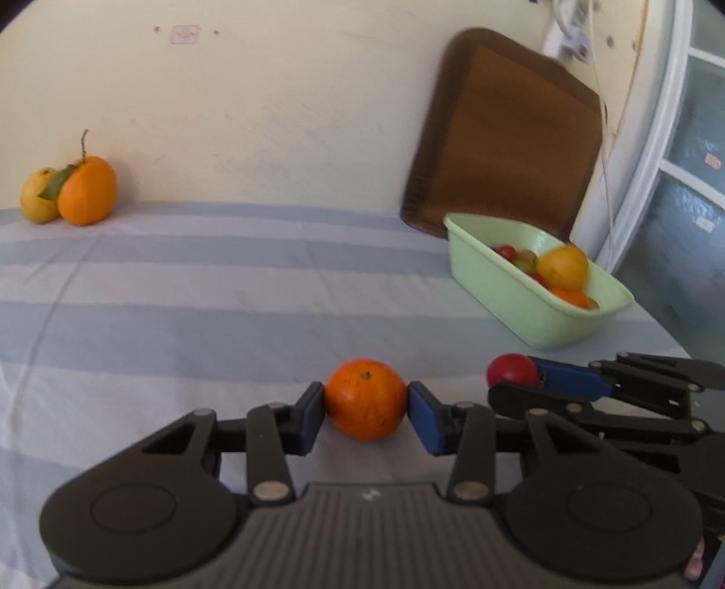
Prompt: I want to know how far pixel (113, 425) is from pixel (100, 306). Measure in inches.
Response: 4.1 inches or so.

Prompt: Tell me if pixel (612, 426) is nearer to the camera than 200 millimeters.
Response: yes

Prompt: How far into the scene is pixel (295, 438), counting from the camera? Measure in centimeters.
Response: Looks like 10.2 centimeters.

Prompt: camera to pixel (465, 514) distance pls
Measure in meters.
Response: It's about 0.050 meters away.

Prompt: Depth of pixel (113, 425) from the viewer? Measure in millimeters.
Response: Maybe 122 millimeters.

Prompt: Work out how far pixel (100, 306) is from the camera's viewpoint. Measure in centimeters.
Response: Roughly 18.0 centimeters from the viewpoint.

